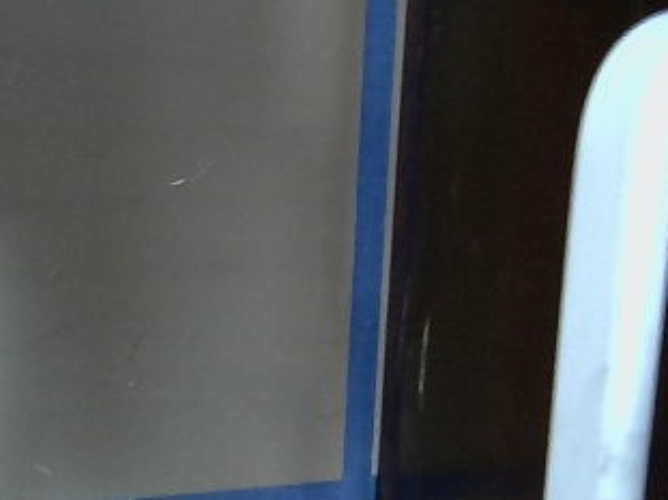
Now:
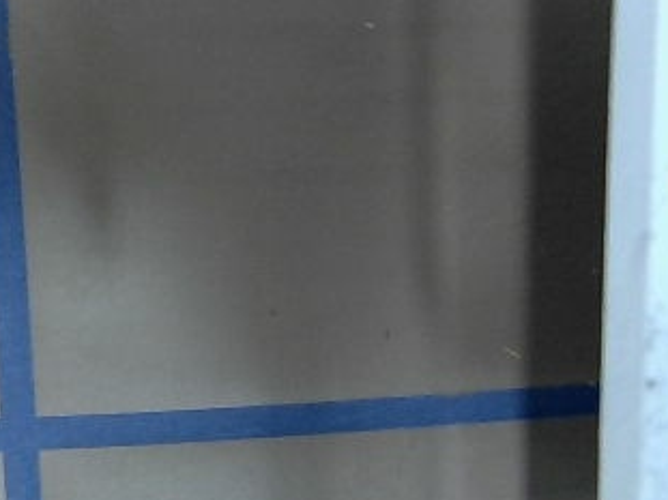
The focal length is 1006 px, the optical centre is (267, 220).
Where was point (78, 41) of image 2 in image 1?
out of view
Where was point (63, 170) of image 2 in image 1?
out of view
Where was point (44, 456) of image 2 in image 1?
out of view
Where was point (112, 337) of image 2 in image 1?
out of view
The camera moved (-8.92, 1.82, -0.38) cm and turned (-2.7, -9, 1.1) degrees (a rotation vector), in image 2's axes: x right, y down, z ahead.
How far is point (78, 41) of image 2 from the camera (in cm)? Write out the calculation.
In image 1: out of view, so can't triangulate
Depth by eye ≈ 27.0 cm
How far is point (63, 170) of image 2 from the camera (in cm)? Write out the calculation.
In image 1: out of view, so can't triangulate
Depth by eye ≈ 27.7 cm
